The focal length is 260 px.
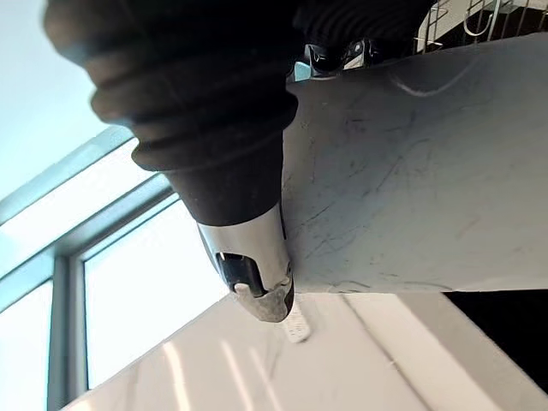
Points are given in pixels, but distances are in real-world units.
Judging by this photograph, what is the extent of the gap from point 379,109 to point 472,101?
2.4 cm

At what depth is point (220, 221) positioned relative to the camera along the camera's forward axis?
6.7 cm

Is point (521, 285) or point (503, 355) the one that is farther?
point (503, 355)

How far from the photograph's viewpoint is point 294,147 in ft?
0.267

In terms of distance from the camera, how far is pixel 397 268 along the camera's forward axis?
0.286 feet

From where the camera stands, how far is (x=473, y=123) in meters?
0.073

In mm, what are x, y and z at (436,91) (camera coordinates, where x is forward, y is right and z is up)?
(74, 48, 35)

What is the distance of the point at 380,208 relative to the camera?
8.2 centimetres

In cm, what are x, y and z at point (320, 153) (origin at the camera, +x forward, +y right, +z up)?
(8.1, 1.7, 1.9)

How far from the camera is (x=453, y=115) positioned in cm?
7.4

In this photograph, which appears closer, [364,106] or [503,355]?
[364,106]

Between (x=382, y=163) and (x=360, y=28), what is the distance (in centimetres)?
3.6

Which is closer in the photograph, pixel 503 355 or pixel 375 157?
pixel 375 157

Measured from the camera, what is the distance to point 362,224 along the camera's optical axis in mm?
84

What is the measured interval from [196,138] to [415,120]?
2.50 inches

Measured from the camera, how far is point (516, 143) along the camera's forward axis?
0.235ft

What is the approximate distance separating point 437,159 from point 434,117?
0.039 feet

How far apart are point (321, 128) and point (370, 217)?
0.106 feet

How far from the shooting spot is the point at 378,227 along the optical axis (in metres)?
0.084

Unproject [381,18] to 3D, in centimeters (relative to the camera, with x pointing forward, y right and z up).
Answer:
(6.7, 3.0, 5.1)

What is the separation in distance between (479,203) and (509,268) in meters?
0.023
